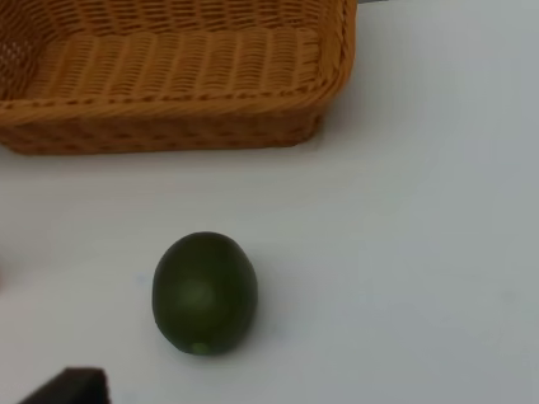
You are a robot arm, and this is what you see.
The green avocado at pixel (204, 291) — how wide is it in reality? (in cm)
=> 5.7 cm
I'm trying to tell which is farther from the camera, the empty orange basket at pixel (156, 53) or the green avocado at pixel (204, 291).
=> the empty orange basket
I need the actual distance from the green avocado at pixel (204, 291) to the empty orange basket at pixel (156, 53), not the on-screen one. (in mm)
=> 303 mm
